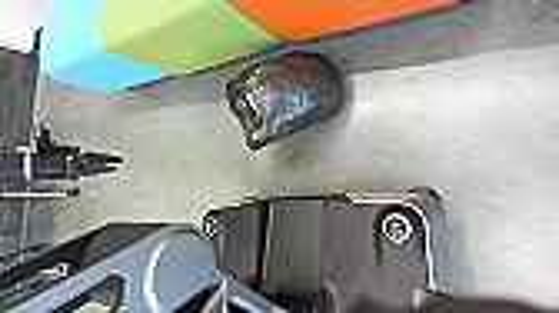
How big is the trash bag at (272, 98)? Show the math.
Actual size ≈ 35.8 cm
Edge pixels: (237, 114), (338, 70)
Apparent size = √((338 − 237)² + (114 − 70)²) = 110 px
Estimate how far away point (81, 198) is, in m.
2.050
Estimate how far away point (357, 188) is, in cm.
94.3
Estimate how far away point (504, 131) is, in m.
0.753
